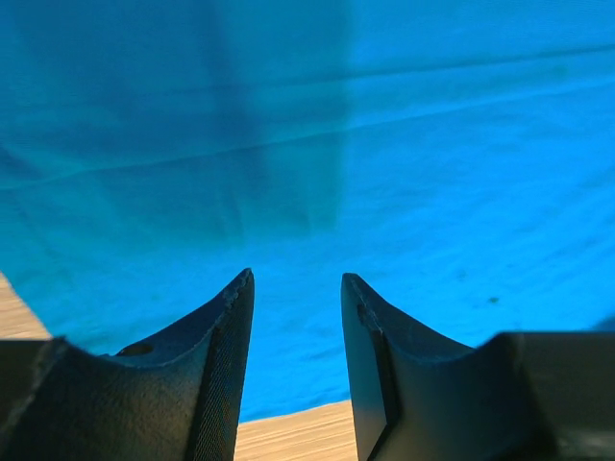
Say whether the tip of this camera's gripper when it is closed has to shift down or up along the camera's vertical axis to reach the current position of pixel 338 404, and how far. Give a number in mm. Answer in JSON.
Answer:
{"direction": "down", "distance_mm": 117}

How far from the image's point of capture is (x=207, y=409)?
0.073 m

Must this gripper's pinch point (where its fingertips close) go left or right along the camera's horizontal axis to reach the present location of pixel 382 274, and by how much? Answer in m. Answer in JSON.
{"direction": "right", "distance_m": 0.043}

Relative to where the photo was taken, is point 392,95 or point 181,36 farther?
point 392,95

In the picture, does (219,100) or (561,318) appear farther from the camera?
(561,318)

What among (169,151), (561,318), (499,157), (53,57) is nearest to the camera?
(53,57)

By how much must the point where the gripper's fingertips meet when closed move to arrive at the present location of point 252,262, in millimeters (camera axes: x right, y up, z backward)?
(-23, 4, -25)

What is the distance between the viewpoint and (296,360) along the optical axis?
0.780ft

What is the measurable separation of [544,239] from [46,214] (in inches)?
9.43

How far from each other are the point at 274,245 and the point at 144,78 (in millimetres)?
84

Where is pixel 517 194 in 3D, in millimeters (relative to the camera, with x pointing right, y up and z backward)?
(101, 18, -181)

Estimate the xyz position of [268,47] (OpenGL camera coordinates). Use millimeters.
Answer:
(-12, 57, -116)

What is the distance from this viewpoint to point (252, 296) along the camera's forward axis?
0.145m

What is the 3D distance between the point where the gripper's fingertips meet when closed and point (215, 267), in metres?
0.045

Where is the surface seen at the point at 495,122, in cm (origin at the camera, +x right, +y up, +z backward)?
(7.6, 4.5, -15.1)

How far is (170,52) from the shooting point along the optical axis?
11.1cm

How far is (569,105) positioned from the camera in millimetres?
153

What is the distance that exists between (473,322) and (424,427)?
21.6cm

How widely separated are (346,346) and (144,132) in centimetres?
10.0

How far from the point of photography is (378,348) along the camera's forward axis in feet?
0.264

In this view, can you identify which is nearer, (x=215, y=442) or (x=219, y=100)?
(x=215, y=442)

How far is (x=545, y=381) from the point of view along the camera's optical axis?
32 millimetres

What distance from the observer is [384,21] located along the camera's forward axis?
0.386 feet

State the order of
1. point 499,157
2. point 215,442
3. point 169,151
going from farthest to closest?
point 499,157
point 169,151
point 215,442

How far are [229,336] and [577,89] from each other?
0.161 metres

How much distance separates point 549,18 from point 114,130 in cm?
15.1

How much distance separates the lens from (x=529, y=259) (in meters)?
0.219
